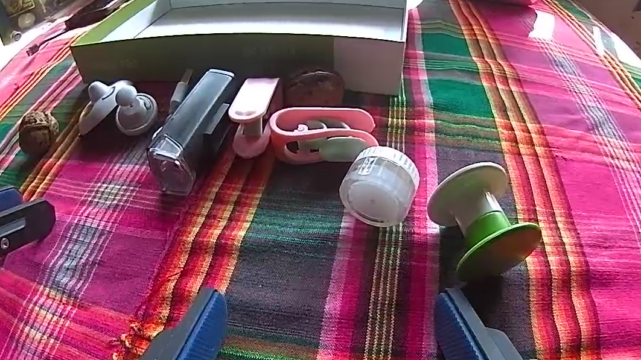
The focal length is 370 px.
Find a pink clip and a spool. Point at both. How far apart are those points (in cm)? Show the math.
Pink clip: pixel (304, 126), depth ≈ 16.3 cm
Spool: pixel (465, 199), depth ≈ 12.4 cm
Offset across the image ≈ 6.7 cm
Depth offset = 16.3 - 12.4 = 3.9 cm
Straight-line distance = sqrt(offset across the image^2 + depth offset^2) = sqrt(6.7^2 + 3.9^2) = 7.8 cm
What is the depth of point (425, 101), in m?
0.20
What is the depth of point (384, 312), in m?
0.12
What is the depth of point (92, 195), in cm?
16.2
